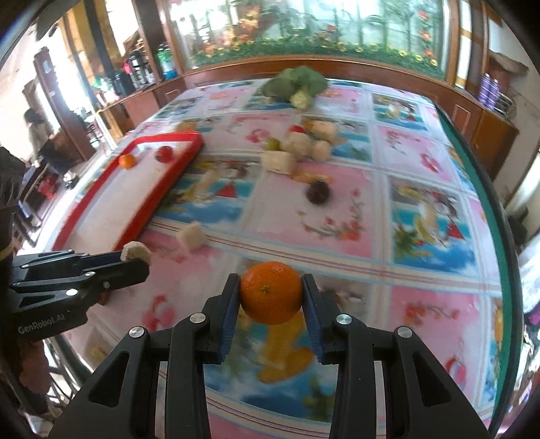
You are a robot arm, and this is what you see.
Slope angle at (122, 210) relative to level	1°
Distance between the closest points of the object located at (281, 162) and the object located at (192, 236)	10 centimeters
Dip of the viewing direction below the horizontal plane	53°
